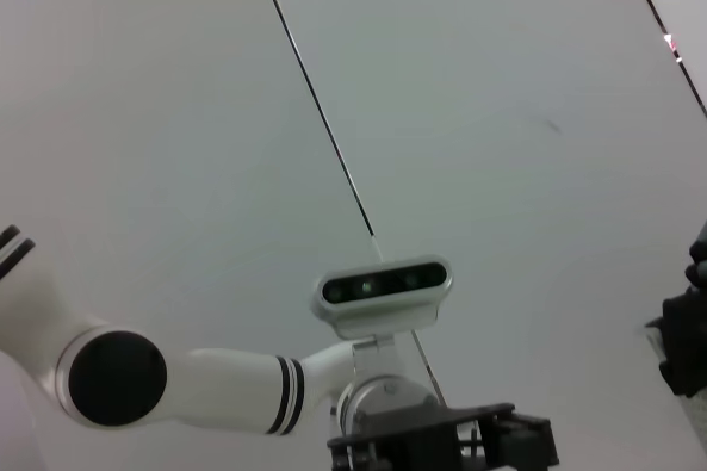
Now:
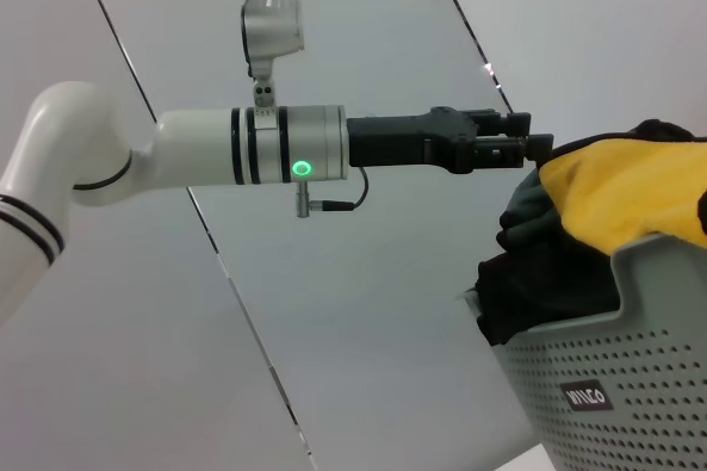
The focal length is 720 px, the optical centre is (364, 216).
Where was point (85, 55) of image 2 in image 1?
[264, 66]
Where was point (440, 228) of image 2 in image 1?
[619, 243]
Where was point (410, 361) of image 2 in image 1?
[580, 385]
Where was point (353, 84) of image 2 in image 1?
[527, 87]
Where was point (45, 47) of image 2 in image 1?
[229, 59]
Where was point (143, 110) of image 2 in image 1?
[316, 119]
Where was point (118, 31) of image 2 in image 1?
[295, 41]
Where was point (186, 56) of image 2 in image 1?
[358, 64]
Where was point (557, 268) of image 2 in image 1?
out of view
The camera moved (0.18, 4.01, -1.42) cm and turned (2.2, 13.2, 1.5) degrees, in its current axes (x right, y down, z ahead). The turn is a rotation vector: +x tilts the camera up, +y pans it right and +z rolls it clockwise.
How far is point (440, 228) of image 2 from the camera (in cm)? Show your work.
In image 1: (619, 243)
Lens distortion: small
With the camera's turn undone = (619, 243) rotated by (-2.2, -13.2, -1.5) degrees = (445, 264)
Shift in y = 264 − 228 = 36 px
Pixels from centre = 264 − 216 = 48 px
Depth = (focal length × move down − pixels from centre × move ahead) ÷ shift = (720 × 4.01 − 48 × (-1.42)) ÷ 36 = (2887.2 − (-68.16)) ÷ 36 = 2955.36 ÷ 36 = 82.1 cm
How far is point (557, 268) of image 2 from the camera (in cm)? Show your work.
In image 1: out of view, so can't triangulate
Depth ≈ 51.2 cm
